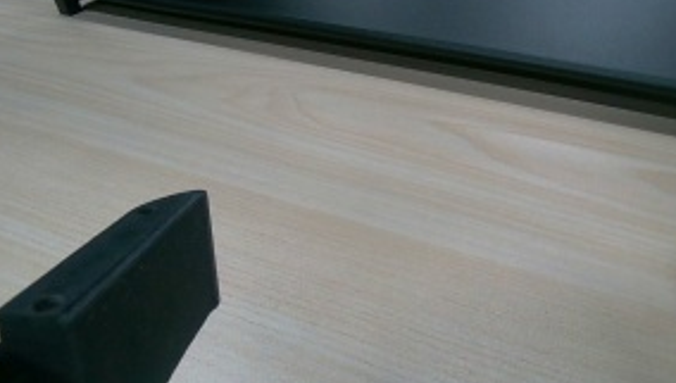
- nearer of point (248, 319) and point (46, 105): point (248, 319)
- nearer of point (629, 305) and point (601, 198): point (629, 305)
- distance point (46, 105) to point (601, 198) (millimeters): 334
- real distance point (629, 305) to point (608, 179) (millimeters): 78
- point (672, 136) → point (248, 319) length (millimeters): 234
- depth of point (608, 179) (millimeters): 237
